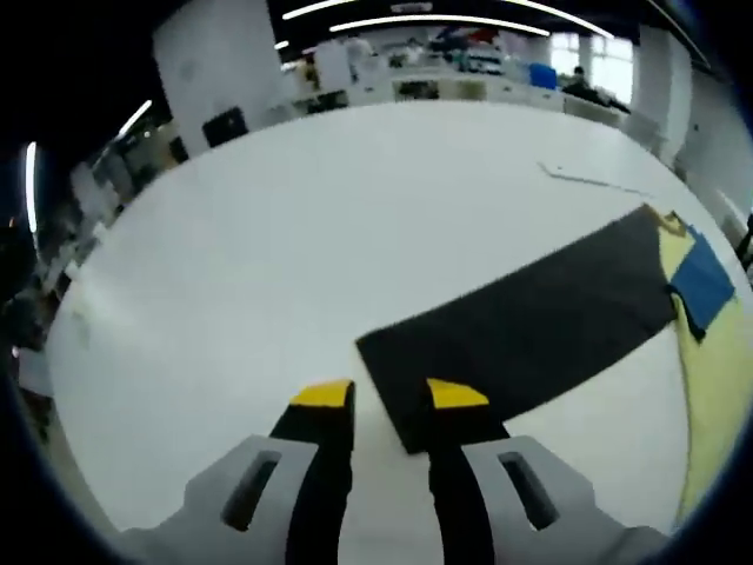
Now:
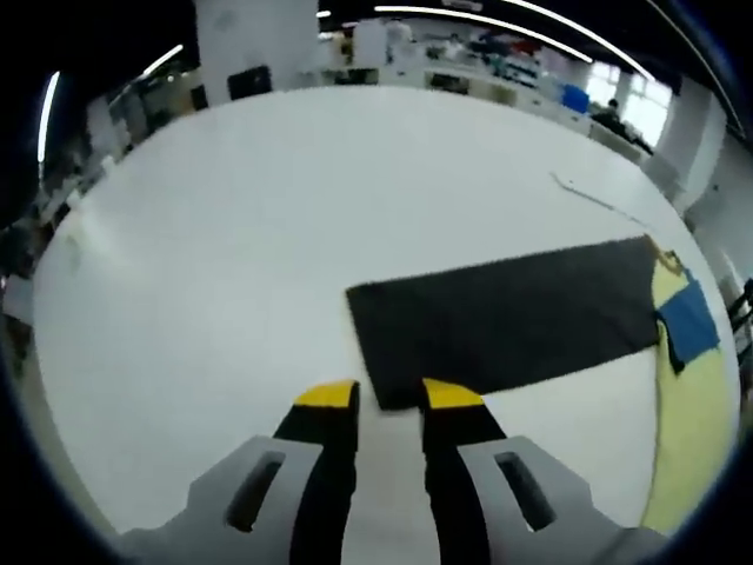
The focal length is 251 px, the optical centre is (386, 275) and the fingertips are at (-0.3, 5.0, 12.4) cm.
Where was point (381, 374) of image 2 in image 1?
[397, 407]
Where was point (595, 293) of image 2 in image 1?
[606, 284]
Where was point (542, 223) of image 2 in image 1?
[540, 221]
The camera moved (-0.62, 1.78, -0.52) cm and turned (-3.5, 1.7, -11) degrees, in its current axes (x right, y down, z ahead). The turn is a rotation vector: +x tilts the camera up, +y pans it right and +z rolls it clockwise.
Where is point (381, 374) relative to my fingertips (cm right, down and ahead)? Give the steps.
In image 1: (397, 407)
Lens distortion: too large to triangulate
Depth ≈ 13.6 cm
Right of the camera ≈ -0.2 cm
Down from the camera ≈ 5.7 cm
Offset = (right, down, depth) − fingertips = (-0.2, 5.7, 13.6) − (-0.3, 5.0, 12.4) = (0.1, 0.7, 1.2) cm
If I closed now, would that point be between the fingertips? maybe
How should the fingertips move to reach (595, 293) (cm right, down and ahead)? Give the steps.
In image 1: (606, 284)
Lens distortion: too large to triangulate
Depth ≈ 17.0 cm
Right of the camera ≈ 19.3 cm
Down from the camera ≈ 1.6 cm
Offset = (right, down, depth) − fingertips = (19.3, 1.6, 17.0) − (-0.3, 5.0, 12.4) = (19.6, -3.4, 4.6) cm
If I closed now, would that point be between the fingertips? no
